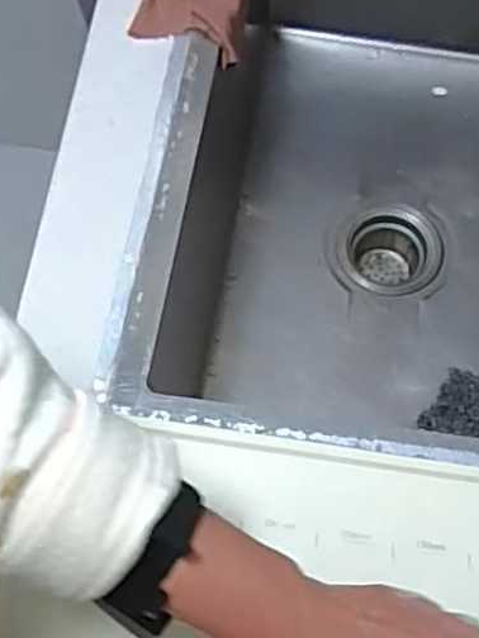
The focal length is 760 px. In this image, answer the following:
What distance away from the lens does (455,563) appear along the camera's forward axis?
467 millimetres

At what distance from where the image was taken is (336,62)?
91.6 cm

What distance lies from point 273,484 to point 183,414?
0.078 m

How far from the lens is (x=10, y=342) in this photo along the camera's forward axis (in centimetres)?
32.5

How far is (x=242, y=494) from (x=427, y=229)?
435 mm

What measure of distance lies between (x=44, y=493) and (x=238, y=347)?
1.491 feet

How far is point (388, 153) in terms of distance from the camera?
0.861 m

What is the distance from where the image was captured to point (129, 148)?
63.3 cm

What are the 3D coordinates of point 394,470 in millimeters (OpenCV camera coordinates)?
(104, 102, 495)

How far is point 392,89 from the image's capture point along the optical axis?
905mm

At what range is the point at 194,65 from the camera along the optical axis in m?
0.662

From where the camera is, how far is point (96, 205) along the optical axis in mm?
617

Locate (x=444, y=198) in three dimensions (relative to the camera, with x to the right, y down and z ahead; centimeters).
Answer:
(21.9, -12.3, 83.8)

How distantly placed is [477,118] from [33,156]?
3.234ft

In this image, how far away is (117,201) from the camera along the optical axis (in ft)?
2.016

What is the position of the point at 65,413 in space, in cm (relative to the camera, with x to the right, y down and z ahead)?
(-7.4, 4.2, 32.7)

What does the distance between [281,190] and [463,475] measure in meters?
0.433

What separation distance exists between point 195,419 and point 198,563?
189 millimetres
